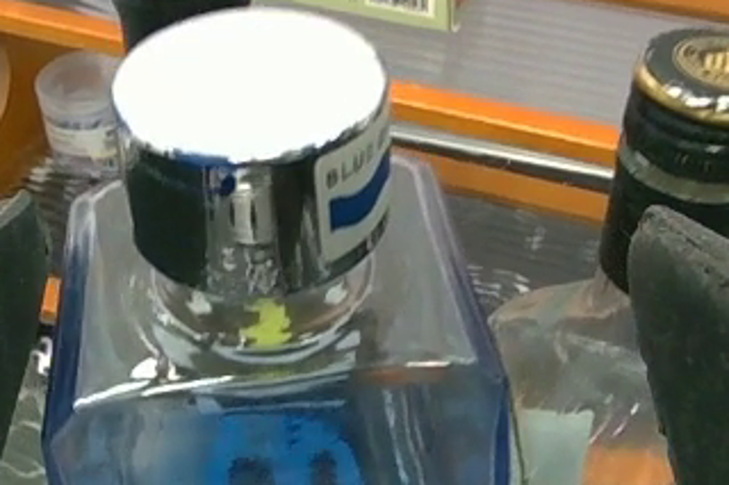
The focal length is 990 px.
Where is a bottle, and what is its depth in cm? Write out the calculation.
Location: (281, 415)
Edge pixels: (58, 329), (486, 329)
Span in pixels = 486 − 58 = 428 px
Real span ≈ 5.8 cm
Depth = focal length × real span / span in pixels = 990 × 5.8 / 428 = 13.4 cm
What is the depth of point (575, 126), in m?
0.37
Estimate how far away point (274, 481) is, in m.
0.12
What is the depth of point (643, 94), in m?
0.18
